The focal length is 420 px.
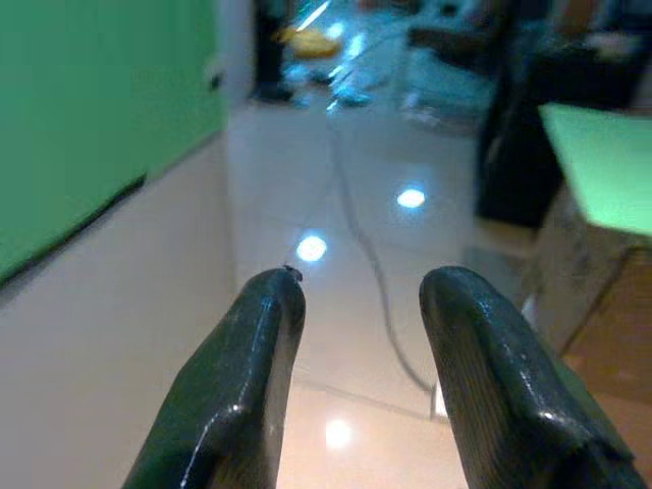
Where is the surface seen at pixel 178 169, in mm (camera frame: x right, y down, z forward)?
(-210, -105, 584)

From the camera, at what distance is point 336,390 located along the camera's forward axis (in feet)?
2.92

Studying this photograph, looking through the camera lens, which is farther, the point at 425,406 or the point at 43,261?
the point at 425,406

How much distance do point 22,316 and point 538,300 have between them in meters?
0.84

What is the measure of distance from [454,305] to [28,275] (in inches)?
16.73

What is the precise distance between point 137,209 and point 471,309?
51.3 cm

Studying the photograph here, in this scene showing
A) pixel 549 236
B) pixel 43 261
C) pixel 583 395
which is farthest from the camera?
pixel 549 236

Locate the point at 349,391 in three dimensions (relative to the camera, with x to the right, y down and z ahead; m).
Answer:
(0.046, 0.316, 0.888)

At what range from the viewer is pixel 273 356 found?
6.6cm

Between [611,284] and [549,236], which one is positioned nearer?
[611,284]

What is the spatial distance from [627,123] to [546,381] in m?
0.94

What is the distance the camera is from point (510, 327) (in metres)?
0.07

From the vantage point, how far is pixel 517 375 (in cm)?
6.2

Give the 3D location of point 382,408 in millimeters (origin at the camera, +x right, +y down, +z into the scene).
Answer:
(113, 343, 867)

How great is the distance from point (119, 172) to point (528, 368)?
1.623ft

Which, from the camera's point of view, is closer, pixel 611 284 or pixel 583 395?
pixel 583 395

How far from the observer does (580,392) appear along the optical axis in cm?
6.0

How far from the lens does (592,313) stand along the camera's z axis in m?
0.58

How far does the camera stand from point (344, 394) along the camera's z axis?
2.893 feet

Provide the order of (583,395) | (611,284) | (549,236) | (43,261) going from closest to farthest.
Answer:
(583,395)
(43,261)
(611,284)
(549,236)

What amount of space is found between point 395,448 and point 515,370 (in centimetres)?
84.5

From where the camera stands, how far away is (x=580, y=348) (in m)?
0.62

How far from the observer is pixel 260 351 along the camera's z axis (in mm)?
65
